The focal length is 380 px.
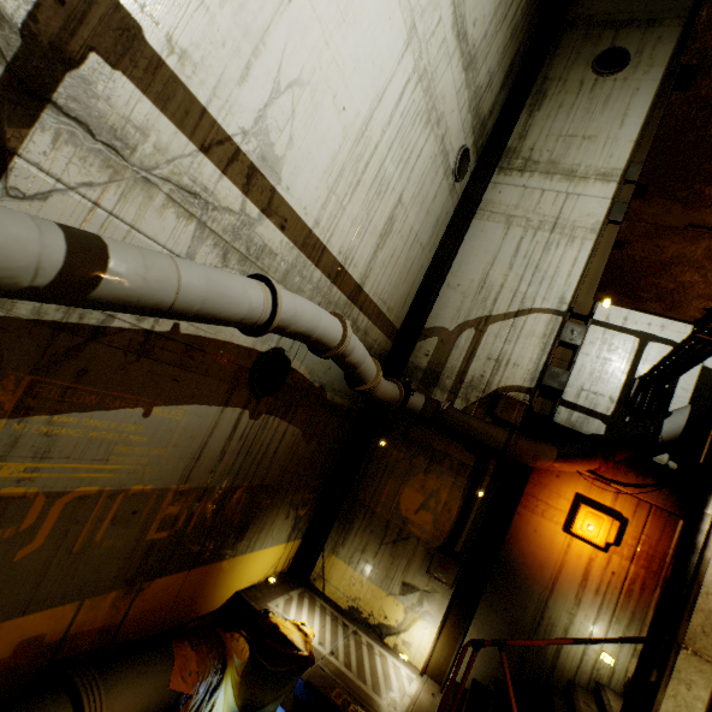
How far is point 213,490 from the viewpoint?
5899mm

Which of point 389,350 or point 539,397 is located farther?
point 389,350

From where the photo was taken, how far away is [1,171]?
111 inches

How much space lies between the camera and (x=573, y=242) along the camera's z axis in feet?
28.5

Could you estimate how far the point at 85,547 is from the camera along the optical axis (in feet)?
14.6

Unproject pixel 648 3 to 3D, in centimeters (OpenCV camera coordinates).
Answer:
(752, -905, 958)

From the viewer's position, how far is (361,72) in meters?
5.43

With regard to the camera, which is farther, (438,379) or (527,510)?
(438,379)

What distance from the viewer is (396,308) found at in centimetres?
902

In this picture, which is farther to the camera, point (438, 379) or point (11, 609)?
point (438, 379)

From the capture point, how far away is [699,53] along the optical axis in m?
2.22

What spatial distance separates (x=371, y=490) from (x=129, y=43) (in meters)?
8.39

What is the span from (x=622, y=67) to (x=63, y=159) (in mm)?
12246

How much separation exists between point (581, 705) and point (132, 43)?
10.00 meters

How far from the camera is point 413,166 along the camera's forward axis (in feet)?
24.5

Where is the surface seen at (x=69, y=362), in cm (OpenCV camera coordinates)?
(-265, 6, 363)

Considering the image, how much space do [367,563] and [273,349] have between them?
5595 mm

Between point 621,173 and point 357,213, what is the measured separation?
6.70 meters

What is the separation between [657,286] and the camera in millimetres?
4500

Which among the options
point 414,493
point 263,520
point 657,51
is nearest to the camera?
point 263,520

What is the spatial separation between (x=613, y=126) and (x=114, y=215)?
10.9m

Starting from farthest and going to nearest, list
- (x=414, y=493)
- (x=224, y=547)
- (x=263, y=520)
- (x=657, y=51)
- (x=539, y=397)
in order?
1. (x=657, y=51)
2. (x=414, y=493)
3. (x=539, y=397)
4. (x=263, y=520)
5. (x=224, y=547)

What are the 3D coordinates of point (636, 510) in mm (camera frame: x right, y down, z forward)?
(5133, 2817, 6919)
